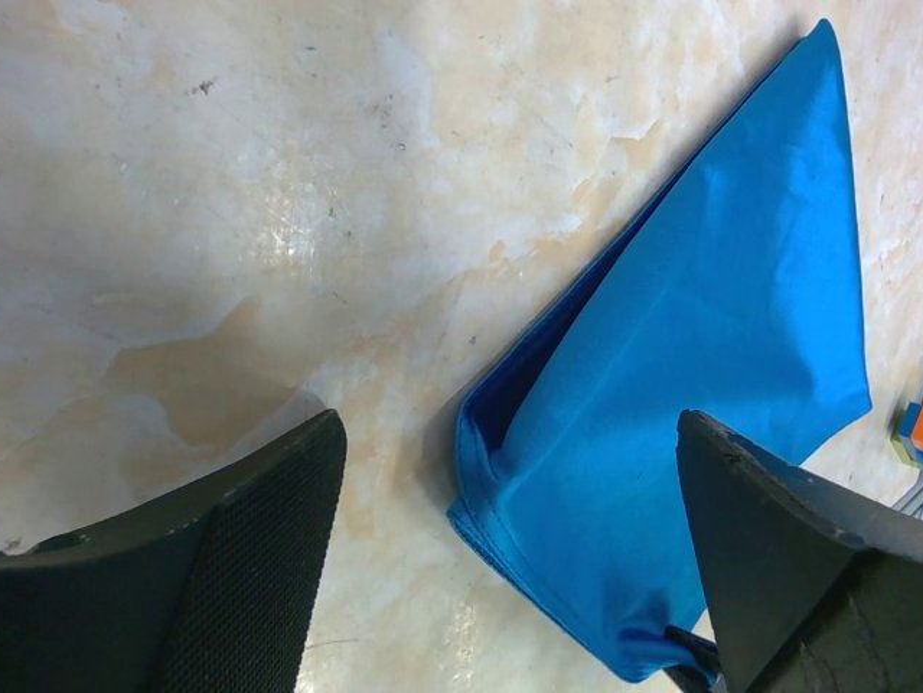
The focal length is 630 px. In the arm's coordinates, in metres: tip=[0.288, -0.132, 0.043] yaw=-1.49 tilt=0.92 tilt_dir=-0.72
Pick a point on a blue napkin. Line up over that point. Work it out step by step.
Blue napkin: pixel (704, 321)
Where the gripper would land: (429, 393)
Offset right in the picture ≈ 0.135 m
Offset up in the picture ≈ -0.001 m
Picture right, in the arm's axes = (cos(yaw), sin(yaw)) = (cos(-1.49), sin(-1.49)) = (0.081, -0.997)
Picture up, in the arm's axes = (-sin(yaw), cos(yaw)) = (0.997, 0.081)
Move = offset right · picture right + offset up · picture up = 0.135 · (0.081, -0.997) + (-0.001) · (0.997, 0.081) = (0.010, -0.135) m
New position = tip + move = (0.288, -0.132) + (0.010, -0.135) = (0.298, -0.267) m
Length of the move = √(0.010² + (-0.135)²) = 0.135 m
Lined up to begin with (within 0.02 m)? 0.135 ≥ 0.02, so no
